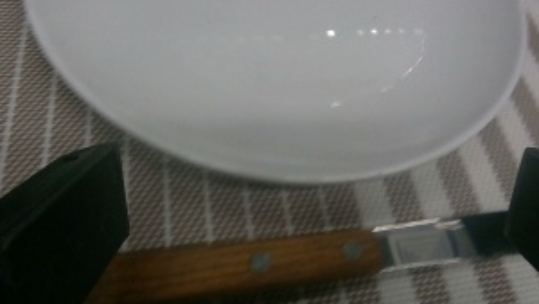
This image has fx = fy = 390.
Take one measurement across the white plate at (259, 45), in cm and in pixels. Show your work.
True size ≈ 16.8 cm
Opposite edges: (47, 56), (521, 56)
Apparent size = 521 - 47 = 474 px
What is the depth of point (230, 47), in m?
0.152
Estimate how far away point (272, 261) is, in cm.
10.9
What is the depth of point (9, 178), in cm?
12.1
